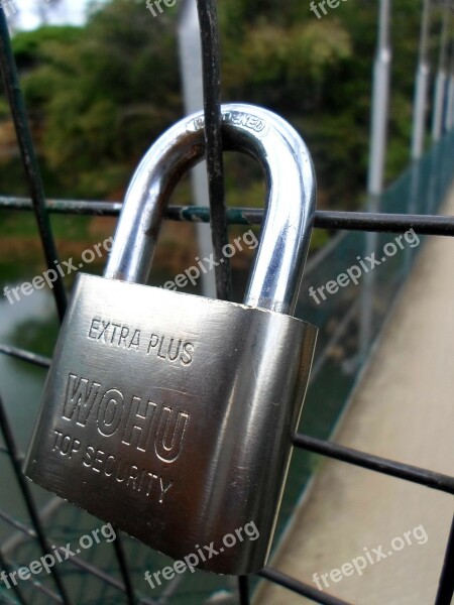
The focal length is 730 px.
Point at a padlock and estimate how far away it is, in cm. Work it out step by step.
Position in the image: (187, 370)
Edges: (150, 543), (239, 104)
Apparent size = sqrt((239 - 150)^2 + (543 - 104)^2) = 448 px
True size ≈ 8.0 cm
Distance from the camera = focal length * true size / apparent size = 730 * 8.0 / 448 = 13.0 cm
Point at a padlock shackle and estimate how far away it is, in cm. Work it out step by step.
Position in the image: (277, 209)
Edges: (124, 201), (314, 201)
Apparent size = 314 - 124 = 190 px
True size ≈ 3.5 cm
Distance from the camera = focal length * true size / apparent size = 730 * 3.5 / 190 = 13.4 cm
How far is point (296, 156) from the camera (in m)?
0.13
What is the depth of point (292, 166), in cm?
13.2
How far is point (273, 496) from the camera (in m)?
0.13
